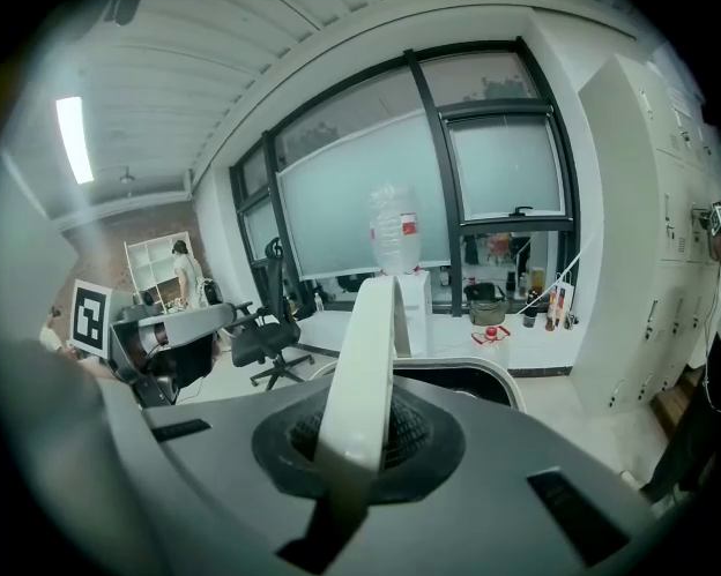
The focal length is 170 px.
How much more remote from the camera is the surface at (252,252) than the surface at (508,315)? 1.25 meters
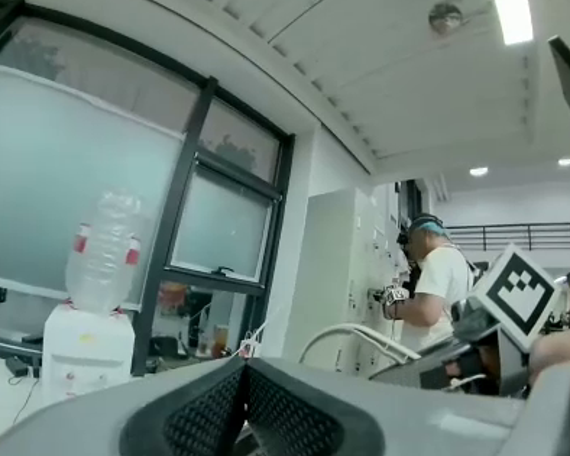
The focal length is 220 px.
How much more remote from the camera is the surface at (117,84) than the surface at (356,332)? 0.88 meters
